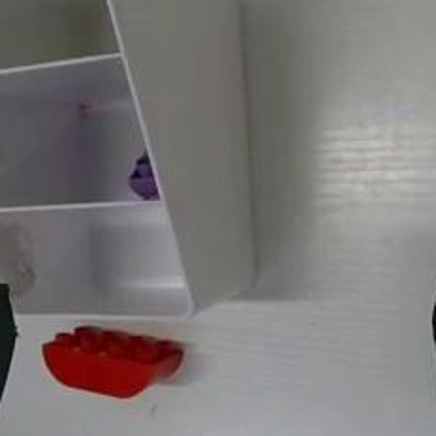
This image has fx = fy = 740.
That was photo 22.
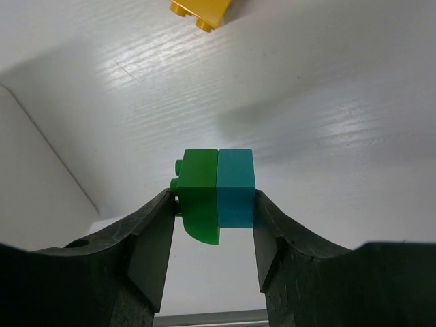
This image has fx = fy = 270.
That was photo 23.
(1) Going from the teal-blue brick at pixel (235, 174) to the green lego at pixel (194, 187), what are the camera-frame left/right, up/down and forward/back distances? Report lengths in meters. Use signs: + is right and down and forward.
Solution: -0.020, +0.006, -0.006
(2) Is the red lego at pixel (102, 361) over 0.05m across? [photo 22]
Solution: no
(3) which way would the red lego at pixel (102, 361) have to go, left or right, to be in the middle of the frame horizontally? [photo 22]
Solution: right
